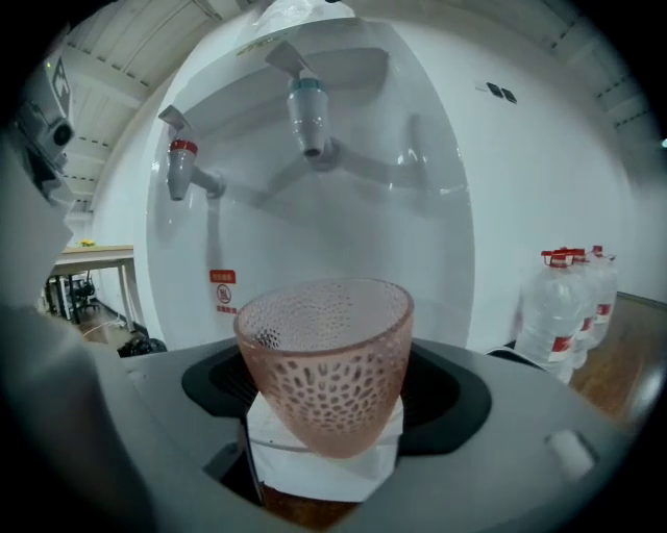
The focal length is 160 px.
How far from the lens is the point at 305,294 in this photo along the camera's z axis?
0.097 meters

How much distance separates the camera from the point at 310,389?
4.1cm

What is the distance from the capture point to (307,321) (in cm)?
9.6

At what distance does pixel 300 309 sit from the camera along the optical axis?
0.096m

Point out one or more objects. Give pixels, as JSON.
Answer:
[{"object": "red-collared tap", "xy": [181, 167]}]

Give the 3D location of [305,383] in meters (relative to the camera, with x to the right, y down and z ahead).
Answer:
(-0.008, 0.036, 0.041)

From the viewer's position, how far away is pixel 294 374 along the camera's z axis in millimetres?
40

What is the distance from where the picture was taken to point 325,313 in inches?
3.83

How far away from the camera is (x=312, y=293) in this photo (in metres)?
0.097

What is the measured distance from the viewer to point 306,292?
3.82 inches

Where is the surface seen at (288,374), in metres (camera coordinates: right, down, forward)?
(-0.013, 0.033, 0.040)
